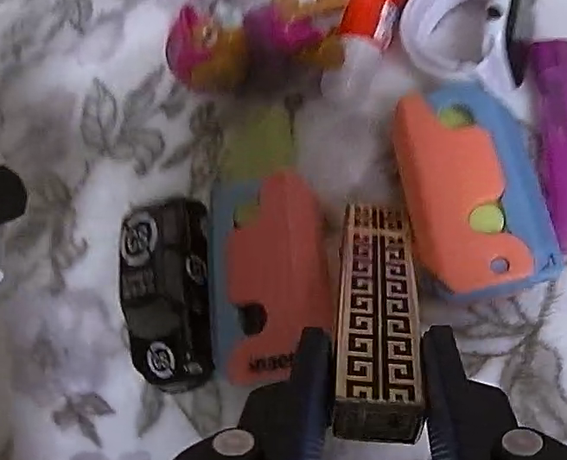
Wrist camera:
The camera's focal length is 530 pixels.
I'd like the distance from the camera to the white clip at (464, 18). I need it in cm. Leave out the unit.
19

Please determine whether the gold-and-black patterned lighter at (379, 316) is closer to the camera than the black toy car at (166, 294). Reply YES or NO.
YES.

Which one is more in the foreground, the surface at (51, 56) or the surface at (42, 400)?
surface at (42, 400)

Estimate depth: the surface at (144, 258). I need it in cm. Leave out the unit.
18

